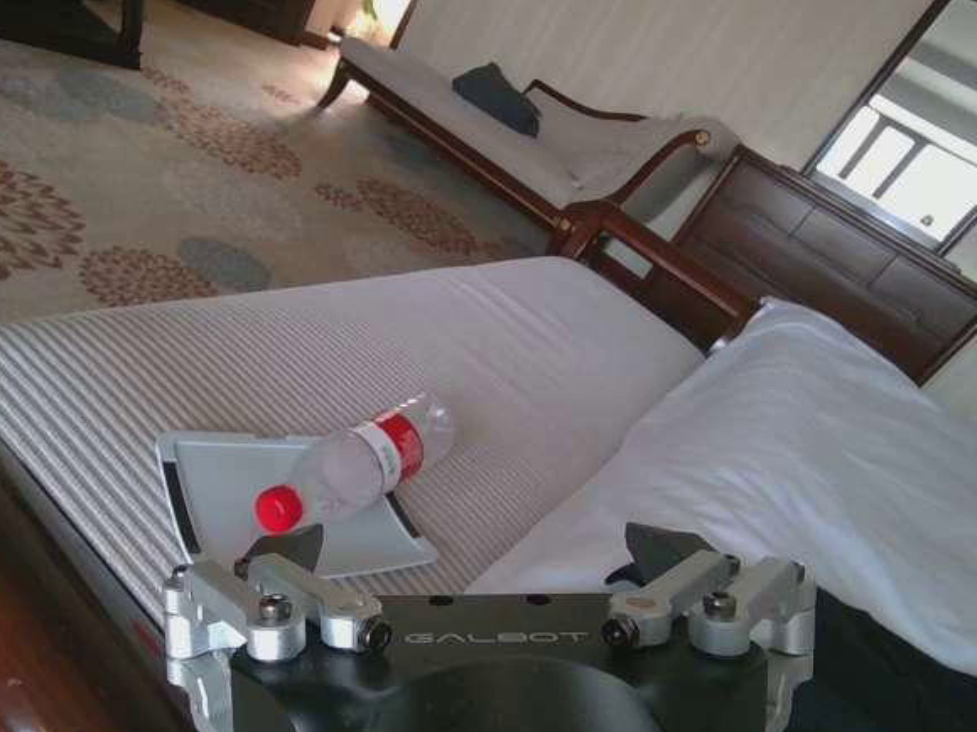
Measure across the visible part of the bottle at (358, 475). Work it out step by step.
Real size ≈ 6.2 cm
Endpoints: (337, 432), (372, 503)
Size in pixels = √((372 - 337)² + (503 - 432)²) = 79 px
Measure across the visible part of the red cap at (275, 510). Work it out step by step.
Real size ≈ 3.2 cm
Endpoints: (262, 525), (295, 491)
Size in pixels = √((295 - 262)² + (525 - 491)²) = 47 px
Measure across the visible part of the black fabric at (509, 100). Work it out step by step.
Real size ≈ 43.2 cm
Endpoints: (468, 73), (538, 120)
Size in pixels = √((538 - 468)² + (120 - 73)²) = 84 px
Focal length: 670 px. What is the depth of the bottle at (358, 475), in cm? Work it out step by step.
Depth = focal length · real size / size in pixels = 670 · 6.2 / 79 = 52.6 cm
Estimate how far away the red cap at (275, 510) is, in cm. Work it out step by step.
Depth = focal length · real size / size in pixels = 670 · 3.2 / 47 = 45.6 cm
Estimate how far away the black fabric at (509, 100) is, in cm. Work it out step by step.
Depth = focal length · real size / size in pixels = 670 · 43.2 / 84 = 344.6 cm
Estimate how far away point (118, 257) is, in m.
1.487
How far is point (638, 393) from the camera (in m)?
1.085
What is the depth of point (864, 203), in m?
2.949
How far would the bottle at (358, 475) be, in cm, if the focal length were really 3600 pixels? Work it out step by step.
Depth = focal length · real size / size in pixels = 3600 · 6.2 / 79 = 282.5 cm
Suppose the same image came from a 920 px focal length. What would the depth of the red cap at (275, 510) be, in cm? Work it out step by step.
Depth = focal length · real size / size in pixels = 920 · 3.2 / 47 = 62.6 cm
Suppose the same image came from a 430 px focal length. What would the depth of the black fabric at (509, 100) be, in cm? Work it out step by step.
Depth = focal length · real size / size in pixels = 430 · 43.2 / 84 = 221.1 cm
